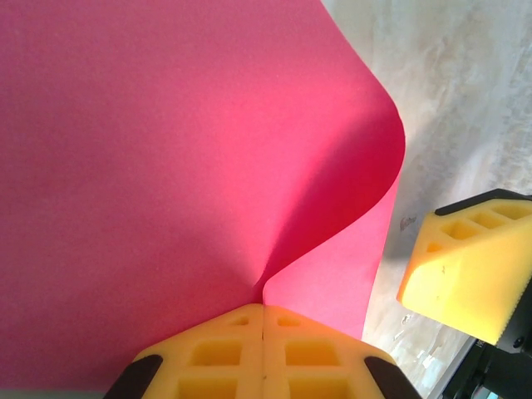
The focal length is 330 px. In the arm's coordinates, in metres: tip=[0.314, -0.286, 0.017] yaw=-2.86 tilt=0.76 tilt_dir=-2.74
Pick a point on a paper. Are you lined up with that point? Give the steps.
Paper: at (196, 147)
Where the gripper would land if lowered vertically: (261, 320)
Gap right in the image ≈ -0.016 m
Gap up in the image ≈ 0.053 m
Image right, in the arm's axes = (cos(yaw), sin(yaw)) = (cos(-2.86), sin(-2.86)) = (-0.961, -0.278)
Image up, in the arm's axes = (-sin(yaw), cos(yaw)) = (0.278, -0.961)
Move = gap right × image right + gap up × image up = -0.016 × (-0.961, -0.278) + 0.053 × (0.278, -0.961) = (0.030, -0.046) m
New position = tip + move = (0.314, -0.286) + (0.030, -0.046) = (0.344, -0.332) m
Distance to move = √(0.030² + (-0.046)²) = 0.055 m
Lined up (within 0.02 m)? 0.055 ≥ 0.02, so no
